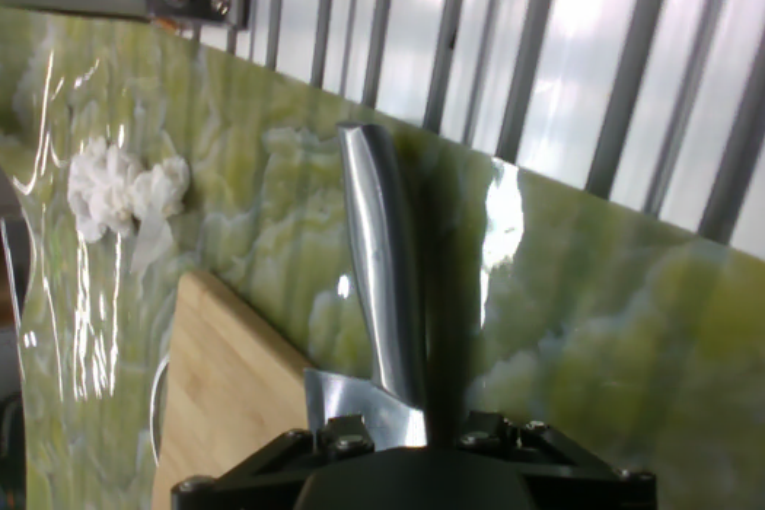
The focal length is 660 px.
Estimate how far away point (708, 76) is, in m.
0.19
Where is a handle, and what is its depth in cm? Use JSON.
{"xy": [381, 228], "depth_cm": 26.0}
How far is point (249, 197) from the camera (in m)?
0.37
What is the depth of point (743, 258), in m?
0.19
